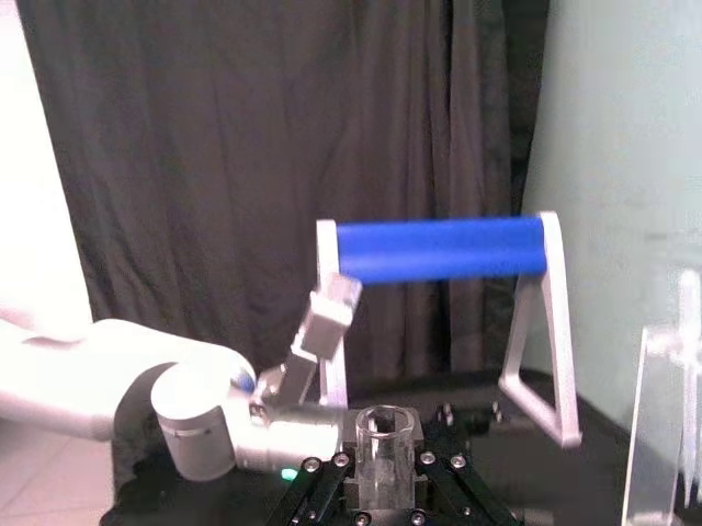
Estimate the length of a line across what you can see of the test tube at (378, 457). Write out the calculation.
Physical span ≈ 1.9 cm
Edges: (357, 457), (414, 457)
Span in the image = 414 − 357 = 57 px
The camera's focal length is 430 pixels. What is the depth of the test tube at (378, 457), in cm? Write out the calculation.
Distance from the camera = focal length × physical span ÷ span in the image = 430 × 1.9 ÷ 57 = 14.3 cm
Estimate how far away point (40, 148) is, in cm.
117.0
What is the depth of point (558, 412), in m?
0.53
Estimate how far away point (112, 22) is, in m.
1.13
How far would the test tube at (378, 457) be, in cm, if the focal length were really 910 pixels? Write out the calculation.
Distance from the camera = focal length × physical span ÷ span in the image = 910 × 1.9 ÷ 57 = 30.3 cm
